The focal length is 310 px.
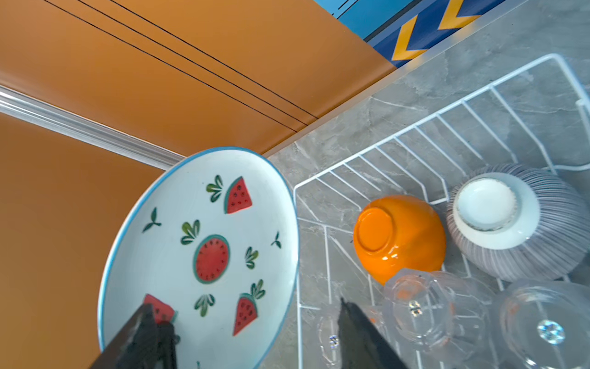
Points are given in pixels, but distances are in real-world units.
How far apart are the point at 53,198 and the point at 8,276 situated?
0.554 feet

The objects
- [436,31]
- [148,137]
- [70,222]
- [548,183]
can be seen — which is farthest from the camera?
[148,137]

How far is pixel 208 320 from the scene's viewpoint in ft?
0.91

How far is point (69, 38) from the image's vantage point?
501mm

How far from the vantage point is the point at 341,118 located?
0.64 metres

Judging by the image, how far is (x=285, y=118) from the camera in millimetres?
727

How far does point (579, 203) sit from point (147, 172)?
84.5cm

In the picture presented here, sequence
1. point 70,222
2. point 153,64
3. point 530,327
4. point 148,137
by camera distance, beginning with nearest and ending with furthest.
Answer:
1. point 530,327
2. point 153,64
3. point 70,222
4. point 148,137

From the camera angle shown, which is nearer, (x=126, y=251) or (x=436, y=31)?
(x=126, y=251)

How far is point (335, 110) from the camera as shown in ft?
2.21

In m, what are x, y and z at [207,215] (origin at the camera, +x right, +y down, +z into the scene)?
(-0.077, 0.024, 0.261)

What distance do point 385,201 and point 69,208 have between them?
702 mm

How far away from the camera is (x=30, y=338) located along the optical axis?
23.19 inches

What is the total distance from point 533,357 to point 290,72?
49.3 cm

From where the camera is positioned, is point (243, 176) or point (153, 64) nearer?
point (243, 176)

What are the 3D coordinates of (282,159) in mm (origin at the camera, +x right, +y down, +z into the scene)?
(-36, -60, 756)

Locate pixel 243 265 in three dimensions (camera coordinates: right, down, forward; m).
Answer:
(-0.052, 0.072, 0.305)

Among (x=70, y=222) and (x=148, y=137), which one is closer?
(x=70, y=222)

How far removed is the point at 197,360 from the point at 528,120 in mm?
428

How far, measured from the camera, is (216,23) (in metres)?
0.49

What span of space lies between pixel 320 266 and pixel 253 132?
36.3cm

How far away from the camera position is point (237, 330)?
305 mm

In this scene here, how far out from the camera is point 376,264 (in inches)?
16.15
